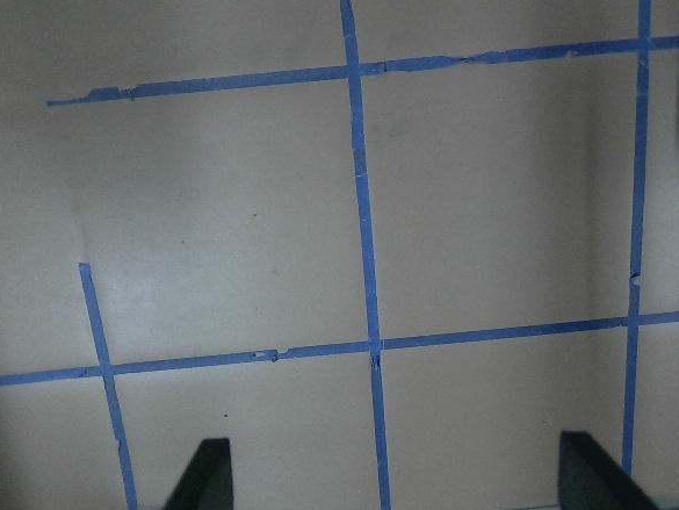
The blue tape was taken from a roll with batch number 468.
Depth reading at pixel (x=186, y=382)? Report lengths in centimetres. Around 50.0 cm.
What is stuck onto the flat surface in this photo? Strips of blue tape
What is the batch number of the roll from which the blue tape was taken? 468
Give me the range from the camera to the brown-papered worktop at (x=233, y=206). Report lengths in centimetres. 46.1 cm.
Does pixel (x=395, y=439) or pixel (x=59, y=130) sit farther from the camera? Pixel (x=395, y=439), I'd say.
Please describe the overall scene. The view looks down on a flat, dull brownish surface marked with strips of blue tape that form an uneven grid. No loose objects rest inside the marked sections, although a few small dark specks are visible. Two dark, blurred shapes intrude at the bottom edge, one left of centre and one towards the right.
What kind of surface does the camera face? A flat, plain brownish surface
